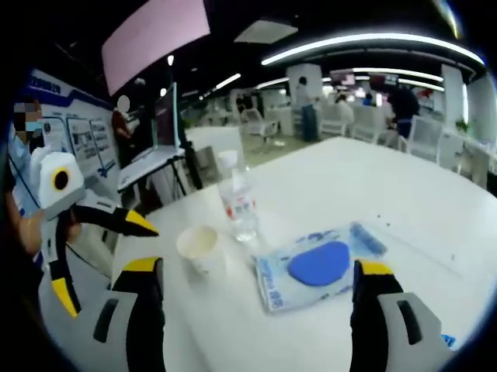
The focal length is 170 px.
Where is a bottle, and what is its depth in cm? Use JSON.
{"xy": [235, 190], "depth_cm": 26.0}
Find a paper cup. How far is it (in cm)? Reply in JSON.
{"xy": [199, 244], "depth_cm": 24.9}
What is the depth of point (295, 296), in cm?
19.3
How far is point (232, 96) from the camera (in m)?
4.92
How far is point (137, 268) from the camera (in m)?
0.07
